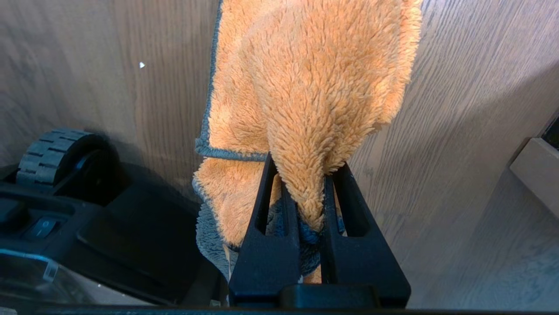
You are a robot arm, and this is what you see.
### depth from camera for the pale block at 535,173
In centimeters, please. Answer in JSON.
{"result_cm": 39.4}

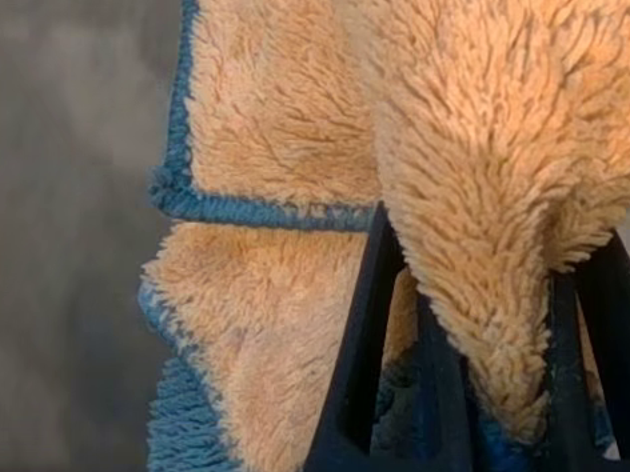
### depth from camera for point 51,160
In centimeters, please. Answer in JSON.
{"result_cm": 37.4}

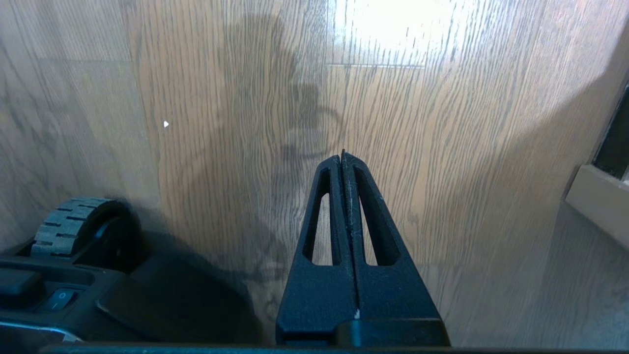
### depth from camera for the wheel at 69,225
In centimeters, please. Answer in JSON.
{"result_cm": 39.3}

